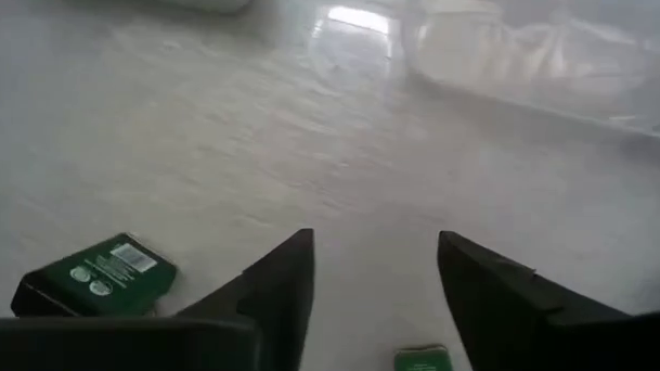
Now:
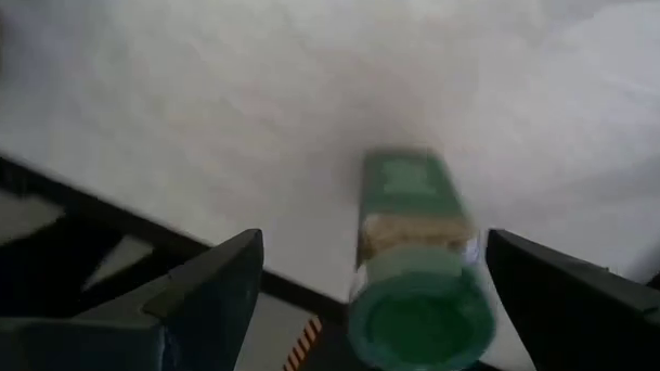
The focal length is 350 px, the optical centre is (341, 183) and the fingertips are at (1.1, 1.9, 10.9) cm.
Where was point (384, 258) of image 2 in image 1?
out of view
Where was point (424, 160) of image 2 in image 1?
[438, 355]
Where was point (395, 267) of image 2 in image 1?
out of view
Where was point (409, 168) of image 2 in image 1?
[426, 367]
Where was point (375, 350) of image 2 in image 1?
out of view
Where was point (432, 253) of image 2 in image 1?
out of view
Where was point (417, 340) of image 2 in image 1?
out of view
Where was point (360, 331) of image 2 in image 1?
out of view
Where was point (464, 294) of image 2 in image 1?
out of view
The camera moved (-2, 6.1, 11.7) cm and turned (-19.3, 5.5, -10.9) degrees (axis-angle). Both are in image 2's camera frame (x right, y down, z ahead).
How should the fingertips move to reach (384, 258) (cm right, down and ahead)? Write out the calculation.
Match in image 1: out of view, so can't triangulate
Depth ≈ 11.1 cm
Right of the camera = (x − centre x) × depth ÷ focal length = (384 − 341) × 11.1 ÷ 350 = 1.4 cm
Down from the camera = (y − centre y) × depth ÷ focal length = (258 − 183) × 11.1 ÷ 350 = 2.4 cm
From the fingertips = (right, down, depth) − fingertips = (1.4, 2.4, 11.1) − (1.1, 1.9, 10.9) = (0.3, 0.5, 0.2) cm
Between the fingers? yes
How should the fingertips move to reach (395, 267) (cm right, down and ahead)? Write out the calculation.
Match in image 1: out of view, so can't triangulate
Depth ≈ 10.4 cm
Right of the camera = (x − centre x) × depth ÷ focal length = (395 − 341) × 10.4 ÷ 350 = 1.6 cm
Down from the camera = (y − centre y) × depth ÷ focal length = (267 − 183) × 10.4 ÷ 350 = 2.5 cm
From the fingertips = (right, down, depth) − fingertips = (1.6, 2.5, 10.4) − (1.1, 1.9, 10.9) = (0.5, 0.6, -0.5) cm
Between the fingers? yes
